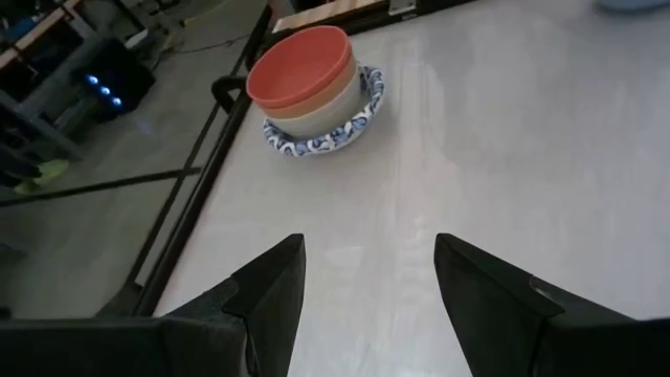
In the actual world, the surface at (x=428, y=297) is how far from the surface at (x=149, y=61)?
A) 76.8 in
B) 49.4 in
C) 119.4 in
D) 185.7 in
D
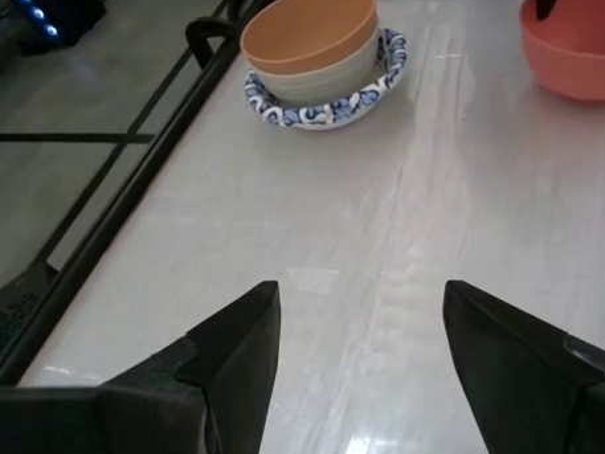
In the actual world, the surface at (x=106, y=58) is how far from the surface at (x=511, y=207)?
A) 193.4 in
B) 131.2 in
B
